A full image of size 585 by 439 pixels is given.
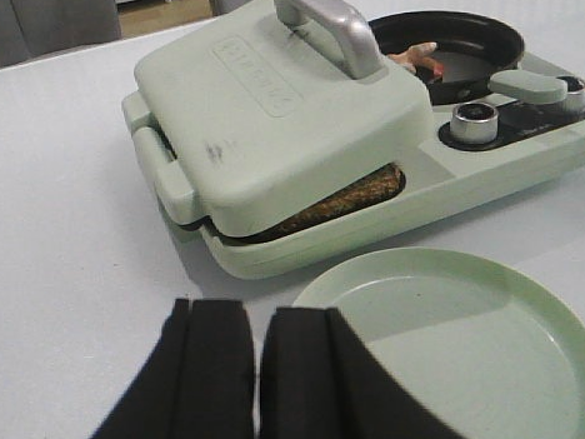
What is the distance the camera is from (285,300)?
435 mm

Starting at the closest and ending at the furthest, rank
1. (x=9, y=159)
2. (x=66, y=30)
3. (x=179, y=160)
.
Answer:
(x=179, y=160), (x=9, y=159), (x=66, y=30)

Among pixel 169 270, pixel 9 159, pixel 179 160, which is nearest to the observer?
pixel 179 160

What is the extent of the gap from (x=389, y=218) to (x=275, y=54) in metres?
0.159

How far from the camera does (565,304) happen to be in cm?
38.6

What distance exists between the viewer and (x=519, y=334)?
0.394 meters

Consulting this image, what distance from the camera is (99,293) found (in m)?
0.457

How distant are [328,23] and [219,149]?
11.4 centimetres

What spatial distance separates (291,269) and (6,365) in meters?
0.202

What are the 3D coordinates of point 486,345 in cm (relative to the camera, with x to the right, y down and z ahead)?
(12.0, 7.8, 38.9)

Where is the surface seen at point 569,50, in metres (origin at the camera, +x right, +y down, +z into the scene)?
(0.313, -0.191, 0.710)

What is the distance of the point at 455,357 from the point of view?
384 mm

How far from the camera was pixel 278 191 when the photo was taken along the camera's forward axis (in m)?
0.382

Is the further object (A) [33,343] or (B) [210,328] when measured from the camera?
(A) [33,343]

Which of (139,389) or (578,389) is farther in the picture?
(578,389)

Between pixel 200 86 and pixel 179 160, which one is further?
pixel 200 86

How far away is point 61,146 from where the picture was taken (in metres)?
0.637

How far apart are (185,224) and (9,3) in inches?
56.70

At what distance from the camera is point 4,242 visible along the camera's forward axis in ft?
1.695

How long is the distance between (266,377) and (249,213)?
0.285 meters

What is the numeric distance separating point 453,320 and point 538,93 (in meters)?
0.173

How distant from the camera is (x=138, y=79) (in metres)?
0.532

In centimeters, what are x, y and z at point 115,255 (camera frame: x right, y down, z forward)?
(-14.3, 2.9, 49.0)
